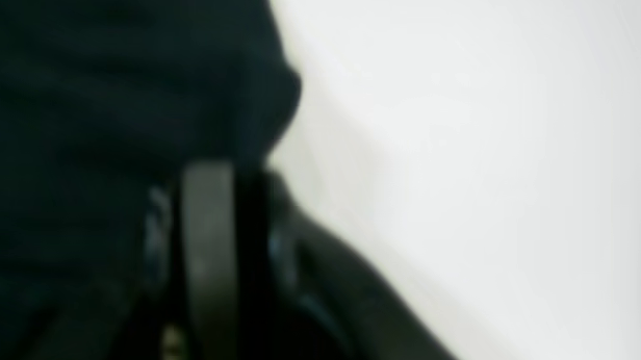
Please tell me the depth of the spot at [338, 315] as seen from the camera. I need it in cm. 7.7 centimeters.
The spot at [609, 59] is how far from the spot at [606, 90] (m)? 0.008 meters.
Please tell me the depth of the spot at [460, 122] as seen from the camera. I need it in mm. 149 millimeters.
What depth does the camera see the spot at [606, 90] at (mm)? 155 millimeters.
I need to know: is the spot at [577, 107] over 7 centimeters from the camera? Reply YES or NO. YES.
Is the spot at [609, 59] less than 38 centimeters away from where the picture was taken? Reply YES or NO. YES.
